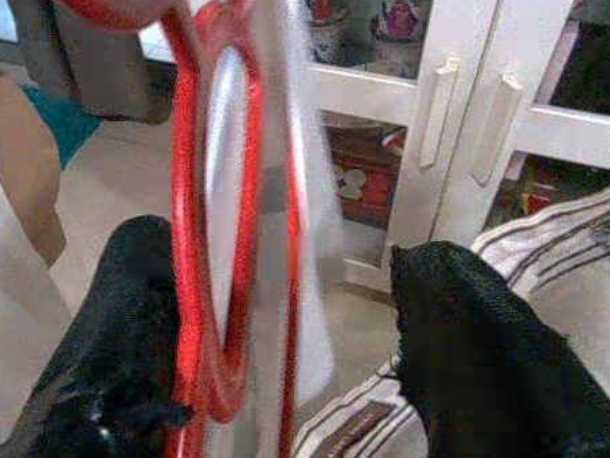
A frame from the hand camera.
Q1. Which one is closer to the lens, the spot at (357, 195) or the spot at (168, 405), in this image?
A1. spot at (168, 405)

Q2. Which one is closer to the lens, the spot at (390, 173) or the spot at (602, 14), in this image?
A2. spot at (602, 14)

Q3. What distance separates the spot at (430, 162) from the spot at (564, 126)? In inches, please. Round it.
A3. 6

